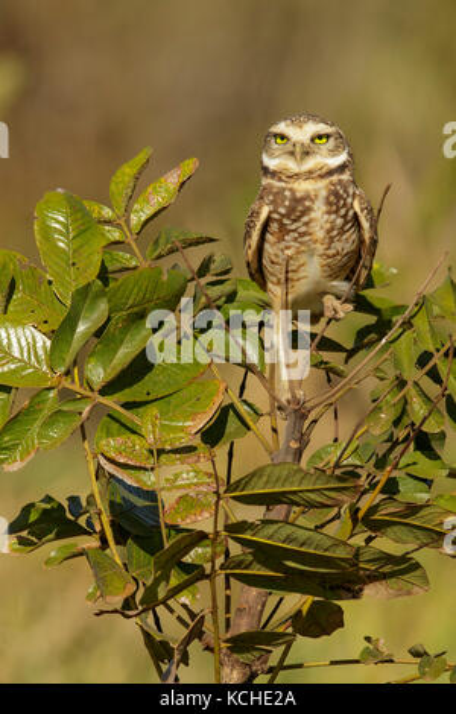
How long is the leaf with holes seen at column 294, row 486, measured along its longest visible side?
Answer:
It comes to about 0.12 meters.
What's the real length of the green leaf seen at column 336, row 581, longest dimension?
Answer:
close to 0.20 meters
